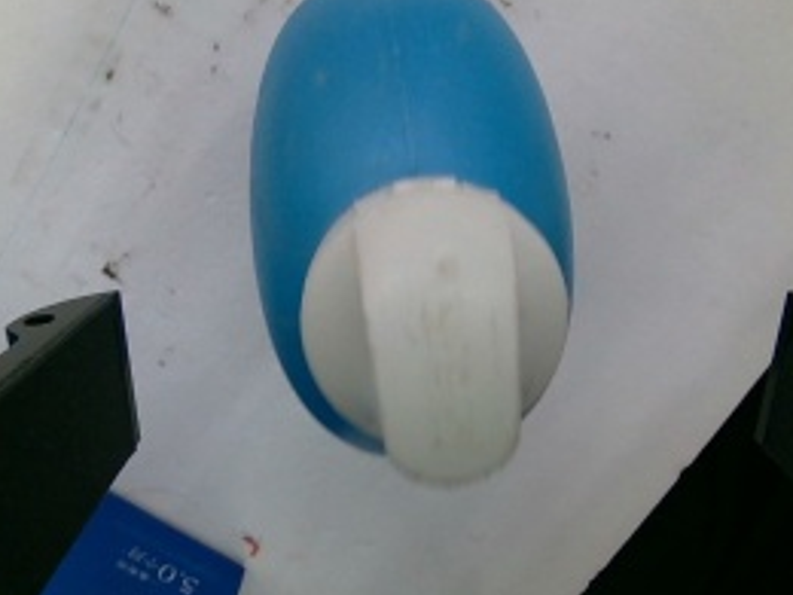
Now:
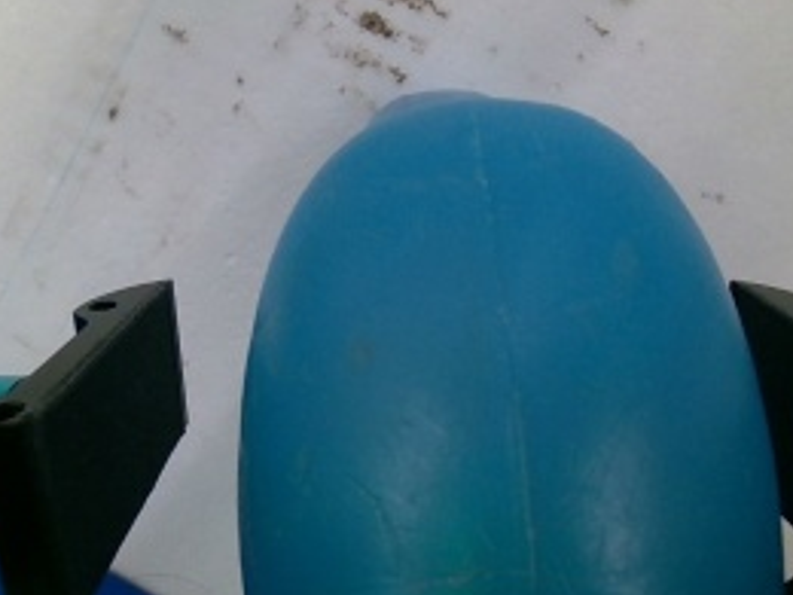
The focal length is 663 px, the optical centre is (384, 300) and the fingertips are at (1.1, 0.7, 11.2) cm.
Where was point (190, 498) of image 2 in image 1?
[179, 416]
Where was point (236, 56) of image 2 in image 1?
[213, 27]
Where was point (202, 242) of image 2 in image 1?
[186, 184]
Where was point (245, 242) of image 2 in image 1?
[223, 183]
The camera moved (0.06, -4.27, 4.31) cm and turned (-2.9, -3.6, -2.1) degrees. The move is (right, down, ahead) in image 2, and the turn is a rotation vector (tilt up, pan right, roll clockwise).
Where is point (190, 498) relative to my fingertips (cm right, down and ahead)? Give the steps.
In image 1: (179, 416)
Lens distortion: small
With the camera's turn undone = (179, 416) rotated by (2.9, 3.6, 2.1) degrees = (222, 373)
Shift in y = 373 - 498 = -125 px
Pixels from centre = 373 - 300 = 73 px
Depth = (focal length * move down - pixels from centre * move ahead) / shift = (663 * (-4.27) - 73 * 4.31) / (-125) = (-2831.01 - 314.63) / (-125) = -3145.64 / (-125) = 25.2 cm
Right of the camera = (x - centre x) * depth / focal length = (190 - 384) * 25.2 / 663 = -7.4 cm
Down from the camera = (y - centre y) * depth / focal length = (498 - 300) * 25.2 / 663 = 7.5 cm
Offset = (right, down, depth) - fingertips = (-7.4, 7.5, 25.2) - (1.1, 0.7, 11.2) = (-8.5, 6.8, 14.0) cm
Between the fingers? no
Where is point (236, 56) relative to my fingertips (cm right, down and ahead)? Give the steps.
In image 1: (213, 27)
Lens distortion: small
With the camera's turn undone = (213, 27) rotated by (2.9, 3.6, 2.1) degrees = (264, -14)
Shift in y = -14 - 56 = -70 px
Pixels from centre = -14 - 300 = -314 px
Depth = (focal length * move down - pixels from centre * move ahead) / shift = (663 * (-4.27) - (-314) * 4.31) / (-70) = (-2831.01 - (-1353.34)) / (-70) = -1477.67 / (-70) = 21.1 cm
Right of the camera = (x - centre x) * depth / focal length = (236 - 384) * 21.1 / 663 = -4.7 cm
Down from the camera = (y - centre y) * depth / focal length = (56 - 300) * 21.1 / 663 = -7.8 cm
Offset = (right, down, depth) - fingertips = (-4.7, -7.8, 21.1) - (1.1, 0.7, 11.2) = (-5.8, -8.5, 9.9) cm
Between the fingers? no
